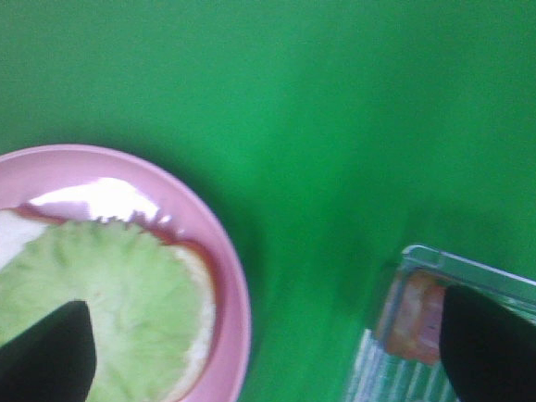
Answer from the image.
The bread slice: left or right of the hand?
Answer: Left
9 cm forward along the gripper axis — would that still leave it short of the bread slice? True or false?
Answer: True
